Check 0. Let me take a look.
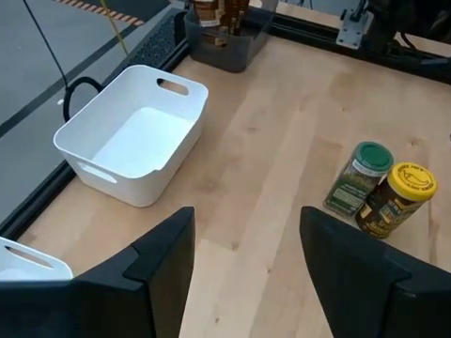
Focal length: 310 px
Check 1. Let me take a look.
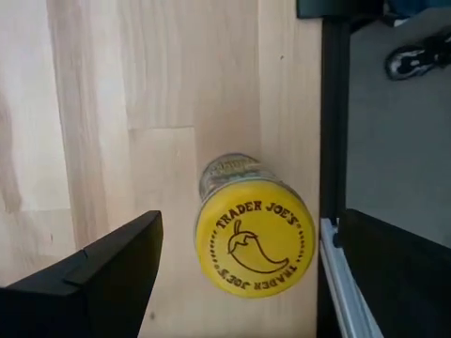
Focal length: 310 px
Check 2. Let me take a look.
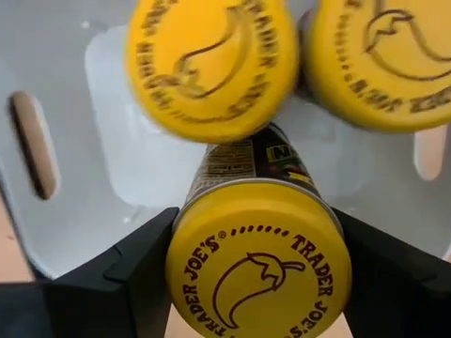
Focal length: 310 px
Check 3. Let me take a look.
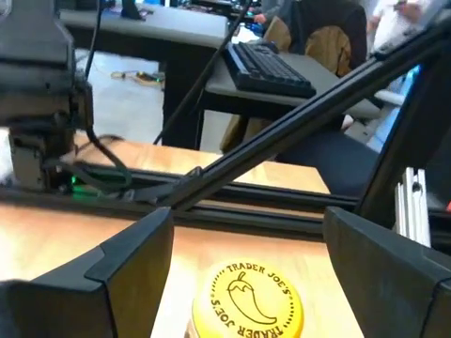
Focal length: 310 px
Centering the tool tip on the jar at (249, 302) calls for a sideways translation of 0.3 cm right.
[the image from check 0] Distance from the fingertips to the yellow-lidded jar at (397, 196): 30.0 cm.
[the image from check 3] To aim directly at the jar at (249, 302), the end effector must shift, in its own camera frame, down.
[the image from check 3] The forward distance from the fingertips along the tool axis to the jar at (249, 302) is 0.5 cm.
